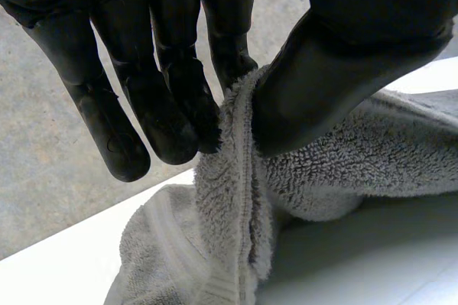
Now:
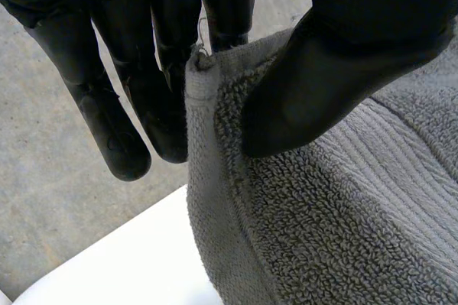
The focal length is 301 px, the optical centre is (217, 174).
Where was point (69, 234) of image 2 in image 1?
[9, 234]
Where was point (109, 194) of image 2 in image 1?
[52, 202]
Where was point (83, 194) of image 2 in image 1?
[27, 200]
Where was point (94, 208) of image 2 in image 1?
[36, 213]
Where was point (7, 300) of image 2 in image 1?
out of view
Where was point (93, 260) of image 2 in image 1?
[25, 260]
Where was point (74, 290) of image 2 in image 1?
[0, 285]
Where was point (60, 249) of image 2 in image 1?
out of view
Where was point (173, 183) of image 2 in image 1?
[112, 198]
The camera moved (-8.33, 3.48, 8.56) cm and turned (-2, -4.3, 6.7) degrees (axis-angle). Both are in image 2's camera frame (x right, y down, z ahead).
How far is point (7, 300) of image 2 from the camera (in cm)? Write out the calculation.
In image 1: out of view, so can't triangulate
Estimated depth ≈ 47.4 cm
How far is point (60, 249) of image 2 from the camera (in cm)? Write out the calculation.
In image 1: out of view, so can't triangulate
Estimated depth ≈ 51.3 cm
